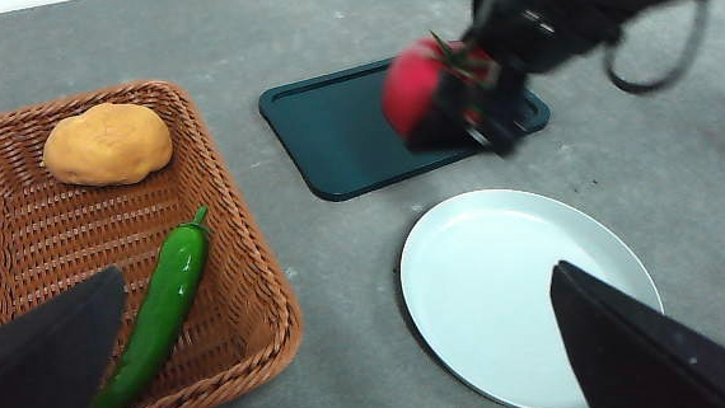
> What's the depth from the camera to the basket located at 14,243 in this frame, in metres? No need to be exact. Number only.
0.43
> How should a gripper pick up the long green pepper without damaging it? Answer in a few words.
Gently, across its middle.
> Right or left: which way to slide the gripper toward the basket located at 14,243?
left
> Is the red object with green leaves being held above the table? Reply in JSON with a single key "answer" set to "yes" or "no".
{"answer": "yes"}
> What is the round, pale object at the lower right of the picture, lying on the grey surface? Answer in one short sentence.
It is a white plate.
